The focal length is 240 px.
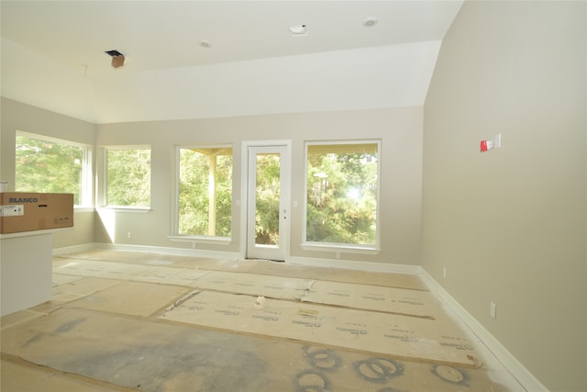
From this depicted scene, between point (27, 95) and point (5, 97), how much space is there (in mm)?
258

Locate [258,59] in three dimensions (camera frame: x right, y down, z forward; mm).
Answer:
(-544, -2105, 3732)

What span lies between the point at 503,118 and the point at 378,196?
2.37 metres

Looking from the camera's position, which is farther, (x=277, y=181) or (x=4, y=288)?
(x=277, y=181)

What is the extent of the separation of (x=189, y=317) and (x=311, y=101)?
3.58 m

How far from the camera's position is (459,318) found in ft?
8.09

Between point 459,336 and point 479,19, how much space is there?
290 cm

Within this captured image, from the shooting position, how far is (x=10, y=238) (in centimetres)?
235

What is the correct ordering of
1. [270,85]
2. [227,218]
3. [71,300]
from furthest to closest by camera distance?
[227,218], [270,85], [71,300]

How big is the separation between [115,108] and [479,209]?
20.4 feet

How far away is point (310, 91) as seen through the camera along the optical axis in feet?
13.2

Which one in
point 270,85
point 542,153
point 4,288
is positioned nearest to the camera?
point 542,153

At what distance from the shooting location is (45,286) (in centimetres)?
265

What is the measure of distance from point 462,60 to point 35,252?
4938 millimetres

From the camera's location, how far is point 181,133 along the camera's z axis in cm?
488

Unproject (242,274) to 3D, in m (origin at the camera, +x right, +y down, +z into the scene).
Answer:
(-0.80, 1.22, 3.80)

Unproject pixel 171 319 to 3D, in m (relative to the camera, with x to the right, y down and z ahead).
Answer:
(-1.20, 1.21, 2.37)

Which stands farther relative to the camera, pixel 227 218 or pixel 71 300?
pixel 227 218

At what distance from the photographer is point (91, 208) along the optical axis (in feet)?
17.1

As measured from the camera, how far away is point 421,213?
3.92 metres

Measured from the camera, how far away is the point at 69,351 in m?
1.87

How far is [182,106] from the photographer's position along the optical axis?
463cm

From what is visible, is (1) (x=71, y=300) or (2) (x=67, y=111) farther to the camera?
(2) (x=67, y=111)
